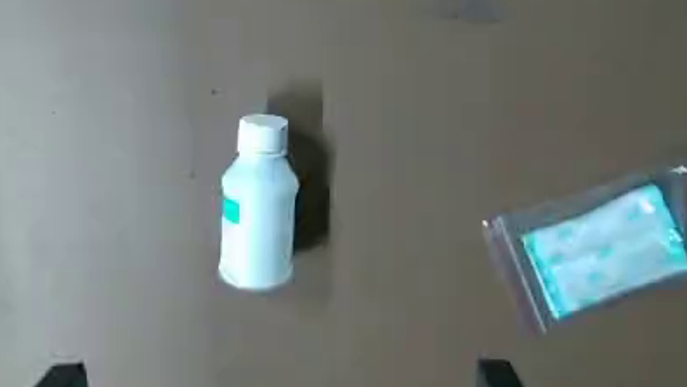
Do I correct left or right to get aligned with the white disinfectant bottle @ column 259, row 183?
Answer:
left
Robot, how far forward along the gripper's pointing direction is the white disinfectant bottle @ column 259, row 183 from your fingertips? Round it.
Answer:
22 centimeters
